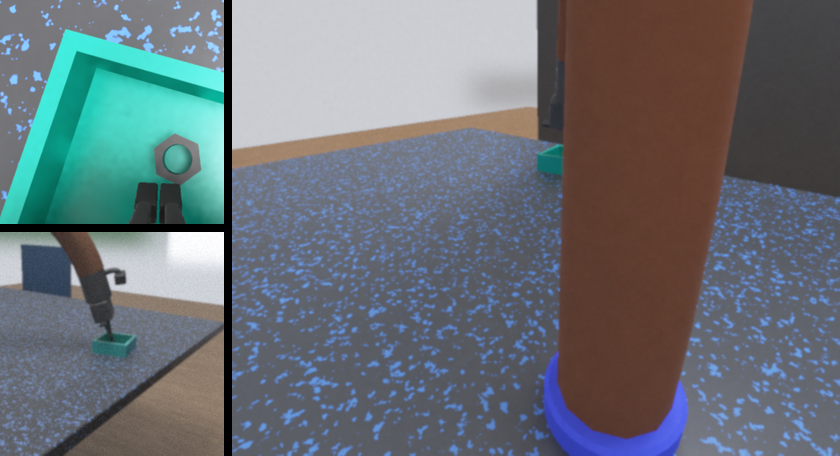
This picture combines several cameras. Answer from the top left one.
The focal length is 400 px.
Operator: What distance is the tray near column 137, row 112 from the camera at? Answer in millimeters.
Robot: 187 mm
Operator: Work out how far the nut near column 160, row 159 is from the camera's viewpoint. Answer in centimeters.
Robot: 17.2 cm
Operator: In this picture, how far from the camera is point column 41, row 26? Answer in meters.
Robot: 0.205 m
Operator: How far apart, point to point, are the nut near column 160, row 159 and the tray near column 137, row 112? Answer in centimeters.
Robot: 2.7 cm
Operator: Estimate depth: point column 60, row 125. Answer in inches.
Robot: 6.8 in
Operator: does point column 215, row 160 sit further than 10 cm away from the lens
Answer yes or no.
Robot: yes
